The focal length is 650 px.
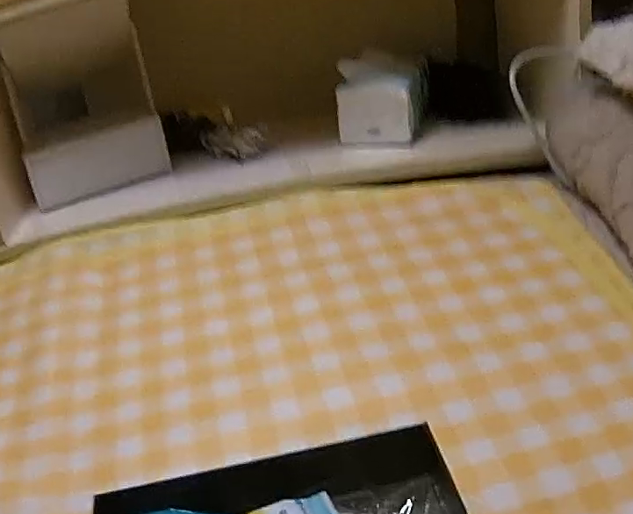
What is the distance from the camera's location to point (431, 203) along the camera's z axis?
2.249ft

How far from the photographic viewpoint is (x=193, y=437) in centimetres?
45.2

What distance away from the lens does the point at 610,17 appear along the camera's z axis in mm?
804

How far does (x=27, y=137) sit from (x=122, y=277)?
0.938 feet

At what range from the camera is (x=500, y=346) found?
0.496m

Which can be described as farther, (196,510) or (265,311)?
(265,311)

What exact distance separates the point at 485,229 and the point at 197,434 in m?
0.350

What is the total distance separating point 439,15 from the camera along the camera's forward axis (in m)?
0.912

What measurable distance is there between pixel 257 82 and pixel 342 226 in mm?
346

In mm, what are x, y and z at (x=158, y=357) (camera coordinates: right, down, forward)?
(-133, 82, 533)

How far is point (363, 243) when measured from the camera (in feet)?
2.095

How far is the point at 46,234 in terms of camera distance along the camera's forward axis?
715 mm

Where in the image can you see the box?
(265,457)

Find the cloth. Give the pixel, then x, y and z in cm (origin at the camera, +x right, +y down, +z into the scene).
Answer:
[284, 310], at (-2.8, 4.7, 56.5)

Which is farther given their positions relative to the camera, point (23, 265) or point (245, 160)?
point (245, 160)

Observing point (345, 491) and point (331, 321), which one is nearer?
point (345, 491)

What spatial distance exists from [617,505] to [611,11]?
71.2cm

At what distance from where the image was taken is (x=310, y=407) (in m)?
0.464

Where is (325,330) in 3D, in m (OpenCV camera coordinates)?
(0.007, 0.060, 0.536)
